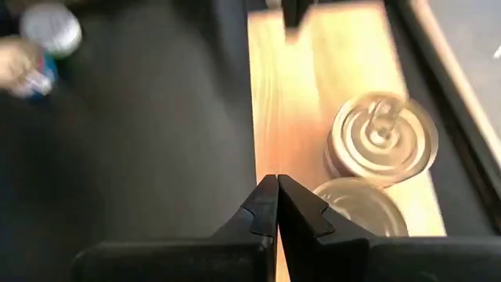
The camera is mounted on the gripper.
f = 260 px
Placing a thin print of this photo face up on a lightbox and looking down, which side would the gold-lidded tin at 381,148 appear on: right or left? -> right
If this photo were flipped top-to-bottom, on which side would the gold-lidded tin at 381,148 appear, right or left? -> right
